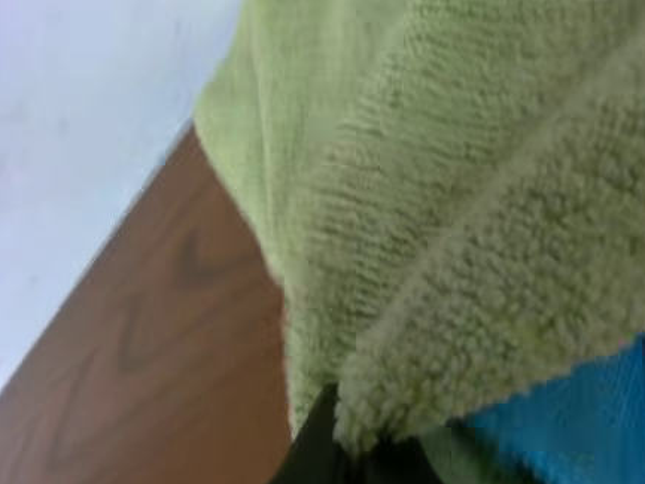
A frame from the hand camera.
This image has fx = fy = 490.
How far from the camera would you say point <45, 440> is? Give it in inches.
15.7 inches
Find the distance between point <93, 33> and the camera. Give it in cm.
25.5 centimeters
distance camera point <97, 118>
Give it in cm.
29.8 centimeters
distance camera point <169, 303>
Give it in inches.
11.5 inches
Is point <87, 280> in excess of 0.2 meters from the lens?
yep
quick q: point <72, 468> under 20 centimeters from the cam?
nope
